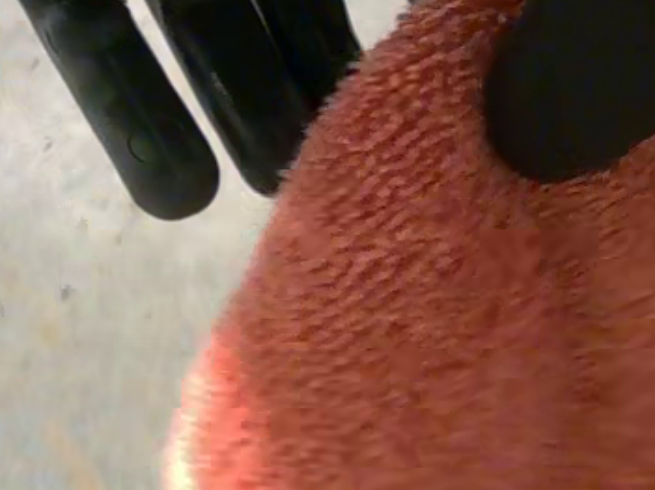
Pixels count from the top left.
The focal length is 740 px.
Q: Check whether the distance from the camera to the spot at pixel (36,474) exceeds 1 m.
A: No
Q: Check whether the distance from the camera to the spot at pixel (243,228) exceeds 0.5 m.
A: Yes
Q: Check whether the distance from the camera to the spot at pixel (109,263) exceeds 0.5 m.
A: Yes
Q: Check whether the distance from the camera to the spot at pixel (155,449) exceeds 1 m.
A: No
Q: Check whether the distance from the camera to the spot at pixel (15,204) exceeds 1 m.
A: No
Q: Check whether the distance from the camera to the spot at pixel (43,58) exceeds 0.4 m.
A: Yes
